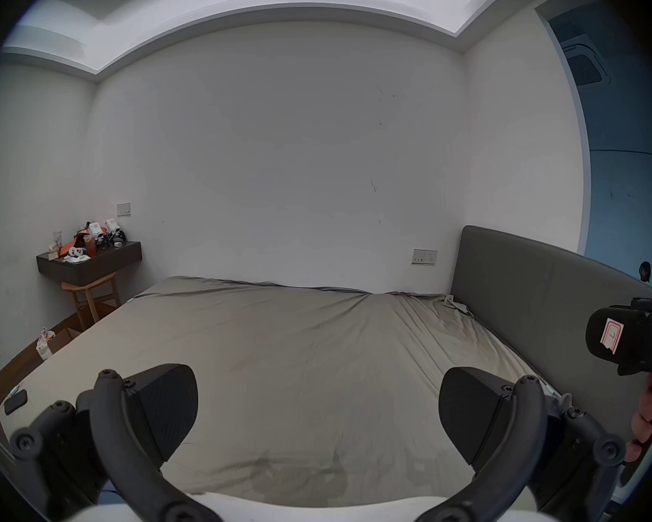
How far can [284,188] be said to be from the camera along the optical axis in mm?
1186

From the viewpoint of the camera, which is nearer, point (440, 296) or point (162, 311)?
point (162, 311)

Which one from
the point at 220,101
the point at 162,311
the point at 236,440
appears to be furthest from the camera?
the point at 220,101

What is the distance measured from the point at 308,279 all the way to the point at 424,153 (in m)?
1.073

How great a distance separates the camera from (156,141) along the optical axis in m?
1.038

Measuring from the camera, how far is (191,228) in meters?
1.221

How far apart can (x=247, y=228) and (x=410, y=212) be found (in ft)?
3.262

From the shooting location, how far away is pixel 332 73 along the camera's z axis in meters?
1.000

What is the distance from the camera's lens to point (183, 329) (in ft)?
2.497

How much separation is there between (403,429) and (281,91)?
1639mm

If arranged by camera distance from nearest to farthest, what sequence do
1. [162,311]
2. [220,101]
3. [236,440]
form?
[236,440] → [162,311] → [220,101]

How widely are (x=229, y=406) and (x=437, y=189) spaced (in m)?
1.481

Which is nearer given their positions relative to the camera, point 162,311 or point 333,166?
point 162,311

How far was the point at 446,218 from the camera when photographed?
125.8 centimetres

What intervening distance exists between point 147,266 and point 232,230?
2.632ft

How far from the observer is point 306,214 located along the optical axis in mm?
1231

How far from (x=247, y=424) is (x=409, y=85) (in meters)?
1.807

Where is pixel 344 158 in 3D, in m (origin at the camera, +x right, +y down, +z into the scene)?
(0.108, -0.587, 1.152)

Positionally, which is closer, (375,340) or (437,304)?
(375,340)

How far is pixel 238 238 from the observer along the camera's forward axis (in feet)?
4.115

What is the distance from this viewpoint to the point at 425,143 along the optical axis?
1132 mm

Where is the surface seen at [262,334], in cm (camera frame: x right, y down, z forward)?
(-25.9, 30.0, 82.5)

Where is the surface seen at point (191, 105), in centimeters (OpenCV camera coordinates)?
(-86.7, -101.8, 99.7)
